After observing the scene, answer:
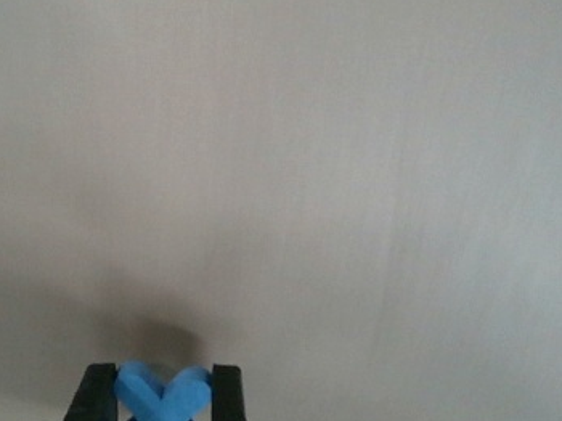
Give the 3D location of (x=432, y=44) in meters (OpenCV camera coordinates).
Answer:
(0.039, -0.044, 0.169)

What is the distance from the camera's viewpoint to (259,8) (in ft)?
0.519

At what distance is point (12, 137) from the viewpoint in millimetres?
151

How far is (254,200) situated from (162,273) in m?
0.031

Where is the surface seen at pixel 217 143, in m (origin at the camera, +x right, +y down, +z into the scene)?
(-0.017, -0.017, 0.162)

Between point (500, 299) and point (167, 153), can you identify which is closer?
point (167, 153)

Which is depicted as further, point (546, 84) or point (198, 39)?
point (546, 84)

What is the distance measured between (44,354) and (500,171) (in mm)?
134

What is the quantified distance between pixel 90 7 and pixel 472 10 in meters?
0.100

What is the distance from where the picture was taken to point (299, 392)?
0.586 ft

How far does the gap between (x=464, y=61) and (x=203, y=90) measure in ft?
0.231

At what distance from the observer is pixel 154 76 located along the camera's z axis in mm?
156

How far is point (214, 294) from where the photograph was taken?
169 millimetres

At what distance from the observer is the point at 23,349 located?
161mm

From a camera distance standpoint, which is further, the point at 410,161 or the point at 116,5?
the point at 410,161

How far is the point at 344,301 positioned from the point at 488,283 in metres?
0.042

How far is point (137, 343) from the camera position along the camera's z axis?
0.167m

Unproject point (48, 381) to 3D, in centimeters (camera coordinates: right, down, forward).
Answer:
(-6.3, 4.7, 16.4)

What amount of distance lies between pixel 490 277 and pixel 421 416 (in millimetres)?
45

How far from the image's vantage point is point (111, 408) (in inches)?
5.77

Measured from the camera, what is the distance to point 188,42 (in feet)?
0.512
